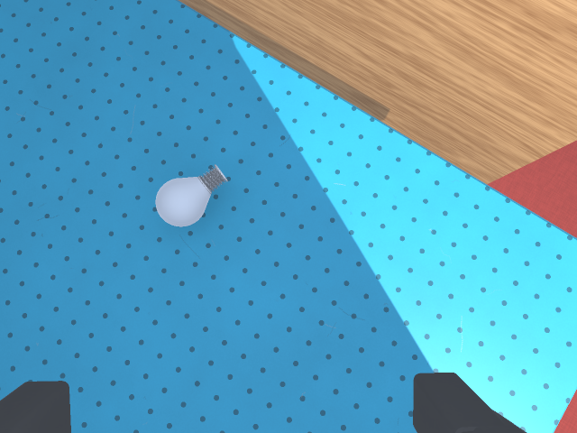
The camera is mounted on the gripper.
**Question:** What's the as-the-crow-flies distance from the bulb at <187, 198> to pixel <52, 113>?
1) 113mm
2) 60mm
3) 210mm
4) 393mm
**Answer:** 1)

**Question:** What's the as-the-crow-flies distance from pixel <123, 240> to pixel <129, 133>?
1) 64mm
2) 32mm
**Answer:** 1)

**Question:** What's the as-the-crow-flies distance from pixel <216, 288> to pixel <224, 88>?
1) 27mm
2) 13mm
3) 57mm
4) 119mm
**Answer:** 4)

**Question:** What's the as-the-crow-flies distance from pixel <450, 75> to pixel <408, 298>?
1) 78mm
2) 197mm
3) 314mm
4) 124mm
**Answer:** 3)

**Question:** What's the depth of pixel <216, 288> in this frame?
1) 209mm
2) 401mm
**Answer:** 1)

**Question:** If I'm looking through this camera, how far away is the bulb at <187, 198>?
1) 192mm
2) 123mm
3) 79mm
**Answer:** 1)

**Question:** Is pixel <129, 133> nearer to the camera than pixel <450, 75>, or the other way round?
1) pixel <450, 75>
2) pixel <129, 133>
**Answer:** 2)

